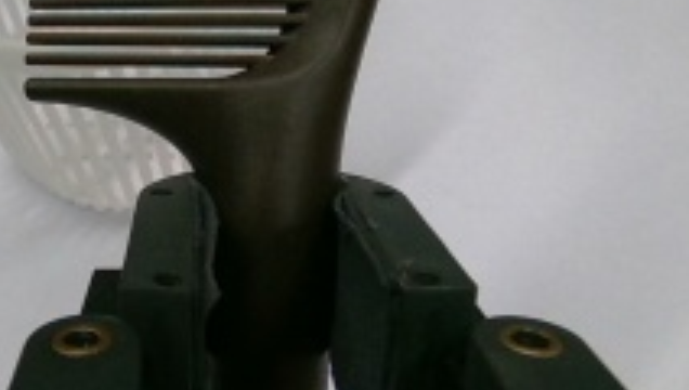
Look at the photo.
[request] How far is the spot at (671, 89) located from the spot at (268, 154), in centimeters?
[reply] About 25.3 cm.
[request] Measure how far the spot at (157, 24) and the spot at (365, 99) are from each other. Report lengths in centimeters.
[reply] About 20.2 cm.
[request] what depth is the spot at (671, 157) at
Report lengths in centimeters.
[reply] About 28.5 cm.
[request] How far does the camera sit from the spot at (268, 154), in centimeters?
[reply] About 9.3 cm.
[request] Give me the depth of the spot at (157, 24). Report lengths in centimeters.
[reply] About 9.2 cm.
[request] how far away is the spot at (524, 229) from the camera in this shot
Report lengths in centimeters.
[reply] About 26.1 cm.
